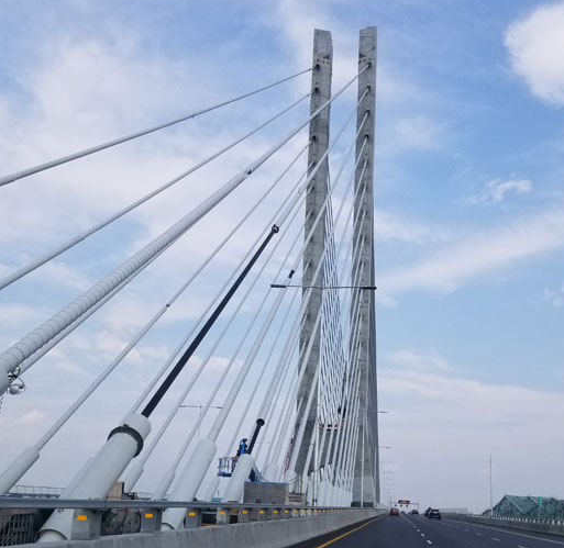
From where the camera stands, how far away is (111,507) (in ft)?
29.9

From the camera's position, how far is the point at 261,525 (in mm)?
18970

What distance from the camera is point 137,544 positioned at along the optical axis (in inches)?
409

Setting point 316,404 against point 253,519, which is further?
point 316,404

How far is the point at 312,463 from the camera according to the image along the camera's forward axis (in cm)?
4126

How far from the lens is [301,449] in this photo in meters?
38.3

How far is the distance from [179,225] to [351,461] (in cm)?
4977

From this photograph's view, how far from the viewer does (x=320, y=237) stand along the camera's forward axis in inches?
1402

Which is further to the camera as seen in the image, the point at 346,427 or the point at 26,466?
the point at 346,427

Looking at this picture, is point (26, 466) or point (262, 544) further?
point (262, 544)

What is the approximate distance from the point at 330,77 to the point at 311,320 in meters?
9.87

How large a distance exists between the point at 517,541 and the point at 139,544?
25.8m

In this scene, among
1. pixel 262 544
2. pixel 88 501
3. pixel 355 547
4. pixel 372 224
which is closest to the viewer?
pixel 88 501

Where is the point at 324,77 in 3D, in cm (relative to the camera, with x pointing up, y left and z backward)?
(689, -150, -3143)

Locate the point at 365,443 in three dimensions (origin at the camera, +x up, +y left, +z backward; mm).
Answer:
(-13407, -6618, -70597)

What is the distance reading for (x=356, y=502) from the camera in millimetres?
75630

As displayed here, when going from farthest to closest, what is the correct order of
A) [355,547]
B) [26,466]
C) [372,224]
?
[372,224], [355,547], [26,466]

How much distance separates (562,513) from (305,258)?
38299mm

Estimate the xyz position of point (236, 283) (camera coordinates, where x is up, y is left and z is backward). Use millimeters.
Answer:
(-204, 929, -18464)

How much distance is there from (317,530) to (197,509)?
1720 cm

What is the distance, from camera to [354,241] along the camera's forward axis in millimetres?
46867

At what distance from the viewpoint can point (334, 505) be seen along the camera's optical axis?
4691 centimetres

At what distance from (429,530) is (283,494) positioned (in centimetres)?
1612
